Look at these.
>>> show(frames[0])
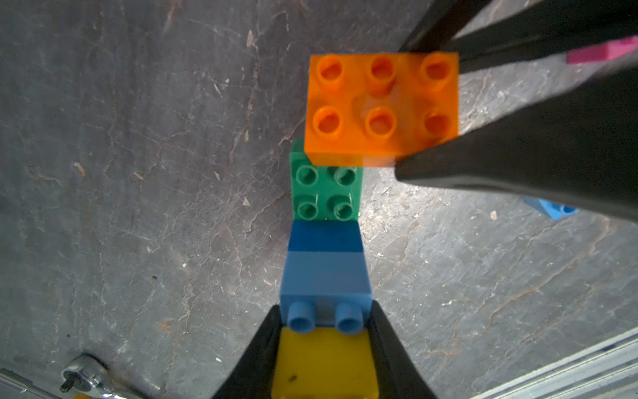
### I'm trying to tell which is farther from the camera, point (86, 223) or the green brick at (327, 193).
point (86, 223)

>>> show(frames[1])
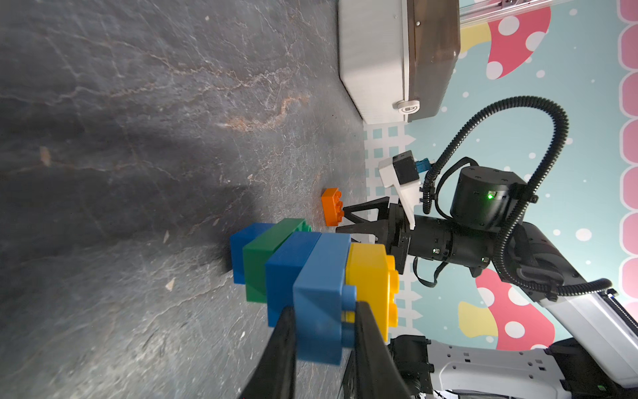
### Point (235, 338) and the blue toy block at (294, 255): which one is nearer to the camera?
blue toy block at (294, 255)

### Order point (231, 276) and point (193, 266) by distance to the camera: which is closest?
point (193, 266)

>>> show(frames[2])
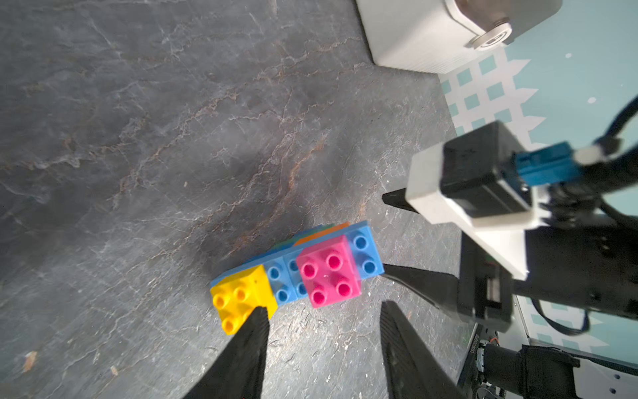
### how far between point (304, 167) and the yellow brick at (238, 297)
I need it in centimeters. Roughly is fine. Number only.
15

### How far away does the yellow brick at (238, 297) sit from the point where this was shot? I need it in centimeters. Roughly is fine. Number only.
14

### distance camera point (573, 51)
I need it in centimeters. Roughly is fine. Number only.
42

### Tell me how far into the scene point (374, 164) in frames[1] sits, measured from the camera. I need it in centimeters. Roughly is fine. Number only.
75

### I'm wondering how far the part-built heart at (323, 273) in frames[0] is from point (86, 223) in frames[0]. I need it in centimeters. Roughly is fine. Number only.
19

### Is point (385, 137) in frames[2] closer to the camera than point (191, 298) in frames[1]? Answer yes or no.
no

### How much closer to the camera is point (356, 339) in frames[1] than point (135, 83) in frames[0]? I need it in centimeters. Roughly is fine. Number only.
5

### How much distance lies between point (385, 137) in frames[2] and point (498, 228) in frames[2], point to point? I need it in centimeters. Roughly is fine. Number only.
28

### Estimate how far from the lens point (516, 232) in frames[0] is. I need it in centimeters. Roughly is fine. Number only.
15

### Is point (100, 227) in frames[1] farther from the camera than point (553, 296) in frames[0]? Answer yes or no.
no

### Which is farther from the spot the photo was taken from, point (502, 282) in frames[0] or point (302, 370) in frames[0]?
point (502, 282) in frames[0]

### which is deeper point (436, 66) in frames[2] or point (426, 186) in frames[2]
point (436, 66) in frames[2]

